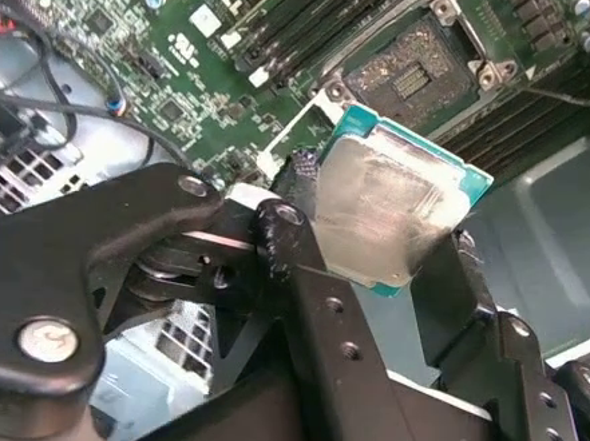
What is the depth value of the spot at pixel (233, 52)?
302 millimetres.
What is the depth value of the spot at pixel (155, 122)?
329 millimetres.
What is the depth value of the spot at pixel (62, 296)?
69 millimetres.
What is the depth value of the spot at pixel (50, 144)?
356 millimetres.
